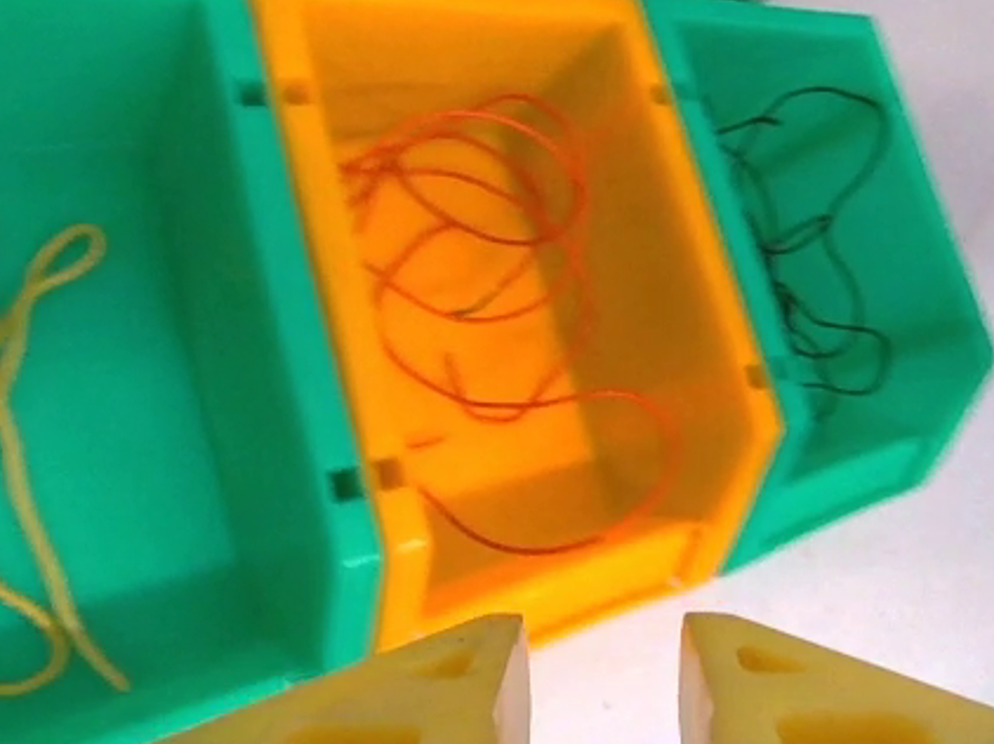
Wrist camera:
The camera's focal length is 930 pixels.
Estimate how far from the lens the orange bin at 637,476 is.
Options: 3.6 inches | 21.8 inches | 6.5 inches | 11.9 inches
11.9 inches
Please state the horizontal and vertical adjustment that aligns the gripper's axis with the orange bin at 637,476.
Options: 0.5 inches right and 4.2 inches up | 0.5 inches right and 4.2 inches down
0.5 inches right and 4.2 inches down
